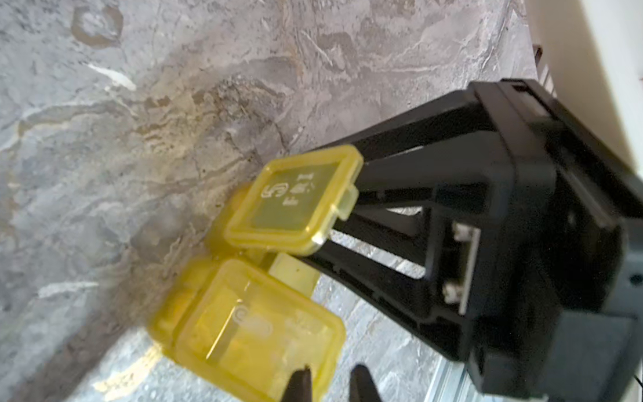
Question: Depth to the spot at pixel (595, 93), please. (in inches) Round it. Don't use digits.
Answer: Four inches.

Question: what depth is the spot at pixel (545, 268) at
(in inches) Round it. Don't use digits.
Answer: Four inches.

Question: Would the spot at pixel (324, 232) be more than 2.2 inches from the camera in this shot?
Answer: Yes.

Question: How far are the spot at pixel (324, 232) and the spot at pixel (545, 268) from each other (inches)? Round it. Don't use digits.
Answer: Two inches.

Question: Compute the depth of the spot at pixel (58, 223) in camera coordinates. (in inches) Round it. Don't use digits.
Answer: Four inches.

